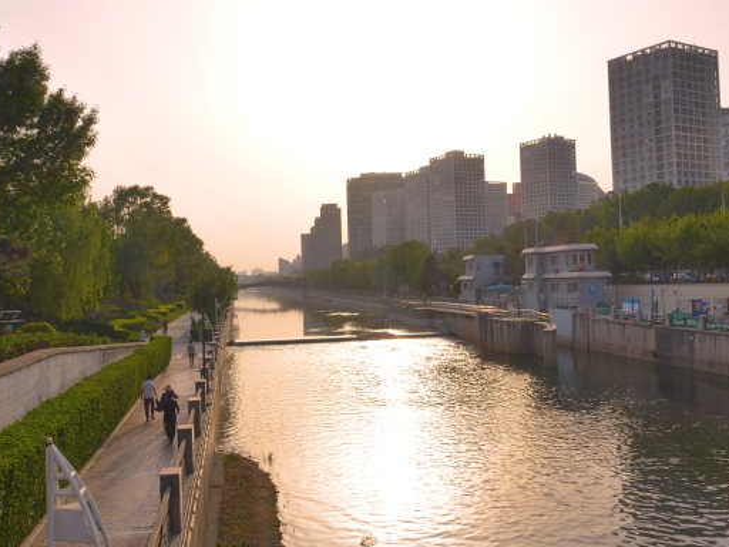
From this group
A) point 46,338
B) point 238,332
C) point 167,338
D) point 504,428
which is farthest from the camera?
point 238,332

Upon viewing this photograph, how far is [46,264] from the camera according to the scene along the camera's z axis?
36.1 meters

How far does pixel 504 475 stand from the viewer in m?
22.0

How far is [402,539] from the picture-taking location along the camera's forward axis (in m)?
17.1

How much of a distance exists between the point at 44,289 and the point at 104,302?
104 feet

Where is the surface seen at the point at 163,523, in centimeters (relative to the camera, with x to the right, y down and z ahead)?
(-331, 410, 1052)

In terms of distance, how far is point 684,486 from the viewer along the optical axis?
67.8 ft

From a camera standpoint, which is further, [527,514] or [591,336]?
[591,336]

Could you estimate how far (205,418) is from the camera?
860 inches

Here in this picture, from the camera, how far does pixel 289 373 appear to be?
42.6m

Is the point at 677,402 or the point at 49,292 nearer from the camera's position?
the point at 677,402

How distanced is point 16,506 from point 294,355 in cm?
4094

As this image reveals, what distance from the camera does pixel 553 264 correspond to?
2598 inches

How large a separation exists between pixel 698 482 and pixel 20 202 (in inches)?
1074

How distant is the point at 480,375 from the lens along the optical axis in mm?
43047

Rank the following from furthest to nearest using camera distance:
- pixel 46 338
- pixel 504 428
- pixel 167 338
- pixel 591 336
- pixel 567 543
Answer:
1. pixel 591 336
2. pixel 167 338
3. pixel 504 428
4. pixel 46 338
5. pixel 567 543

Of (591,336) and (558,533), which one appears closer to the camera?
(558,533)

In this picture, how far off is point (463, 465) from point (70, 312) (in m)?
29.2

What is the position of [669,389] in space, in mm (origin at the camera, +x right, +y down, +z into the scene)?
(16684, 6355, 36237)

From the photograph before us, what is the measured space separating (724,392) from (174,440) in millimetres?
28865

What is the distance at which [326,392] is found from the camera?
118 ft

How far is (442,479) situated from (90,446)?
11.2 m

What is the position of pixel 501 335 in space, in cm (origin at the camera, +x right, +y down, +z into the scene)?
(1147, 519, 5485)
